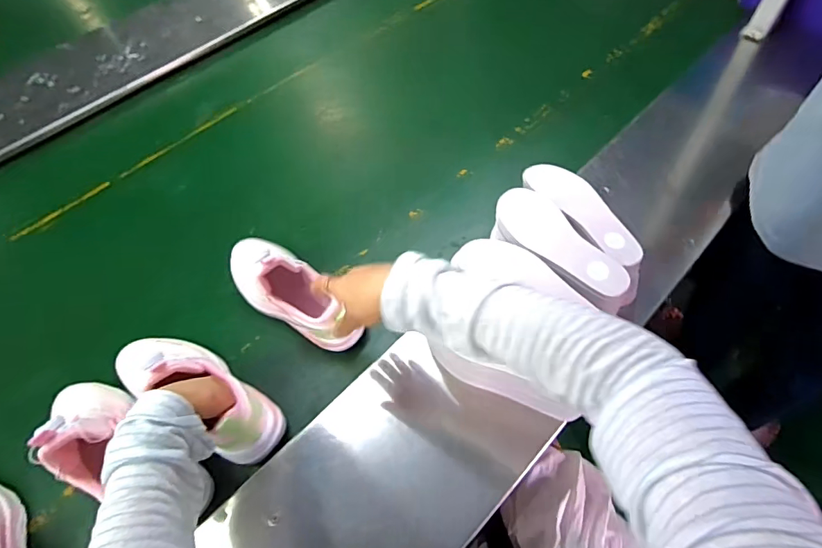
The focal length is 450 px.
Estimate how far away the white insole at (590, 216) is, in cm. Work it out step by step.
Edges: (532, 165), (642, 257)
True span across the view ≈ 19.8 cm
Span in the image = √((642 − 532)² + (257 − 165)²) = 143 px
Depth = focal length × true span ÷ span in the image = 450 × 19.8 ÷ 143 = 62.3 cm
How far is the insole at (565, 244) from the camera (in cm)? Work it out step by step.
Edges: (498, 199), (628, 293)
True span across the view ≈ 21.2 cm
Span in the image = √((628 − 498)² + (293 − 199)²) = 160 px
Depth = focal length × true span ÷ span in the image = 450 × 21.2 ÷ 160 = 59.6 cm
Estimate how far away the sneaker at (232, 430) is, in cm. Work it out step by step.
Edges: (129, 343), (275, 446)
True span across the view ≈ 21.4 cm
Span in the image = √((275 − 129)² + (446 − 343)²) = 179 px
Depth = focal length × true span ÷ span in the image = 450 × 21.4 ÷ 179 = 53.8 cm
